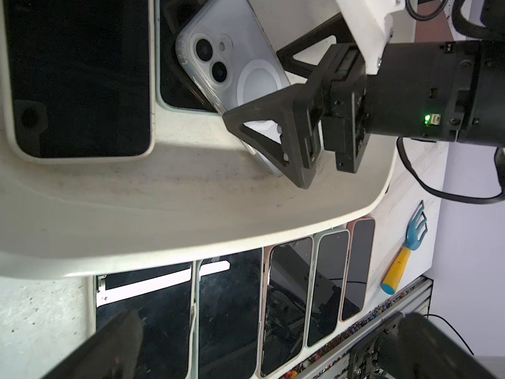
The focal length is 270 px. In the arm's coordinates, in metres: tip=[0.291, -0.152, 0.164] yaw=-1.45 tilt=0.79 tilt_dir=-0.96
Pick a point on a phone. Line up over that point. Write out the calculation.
Phone: pixel (288, 257)
Spot straight below the gripper: (188, 261)
Offset right in the image: about 0.154 m
Offset up in the image: about -0.067 m
Image right, in the arm's axes = (cos(yaw), sin(yaw)) = (cos(-1.45), sin(-1.45)) = (0.121, -0.993)
Image up, in the arm's axes = (-sin(yaw), cos(yaw)) = (0.993, 0.121)
Move = offset right * image right + offset up * image up = 0.154 * (0.121, -0.993) + (-0.067) * (0.993, 0.121) = (-0.048, -0.161) m
Target = tip + move = (0.291, -0.152) + (-0.048, -0.161) = (0.243, -0.313) m
Distance to move = sqrt((-0.048)^2 + (-0.161)^2) = 0.168 m
Lined up before moving (within 0.02 m)? 0.168 >= 0.02, so no
